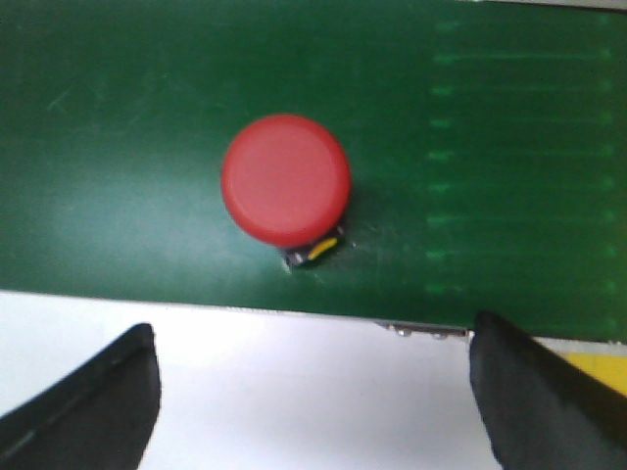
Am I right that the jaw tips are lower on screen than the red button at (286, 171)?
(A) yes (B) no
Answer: (A)
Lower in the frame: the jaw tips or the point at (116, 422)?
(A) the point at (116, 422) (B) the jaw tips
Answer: (A)
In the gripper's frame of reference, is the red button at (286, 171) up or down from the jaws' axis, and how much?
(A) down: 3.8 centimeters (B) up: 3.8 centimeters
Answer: (B)
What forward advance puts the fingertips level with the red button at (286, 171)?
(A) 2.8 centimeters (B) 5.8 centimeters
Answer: (A)
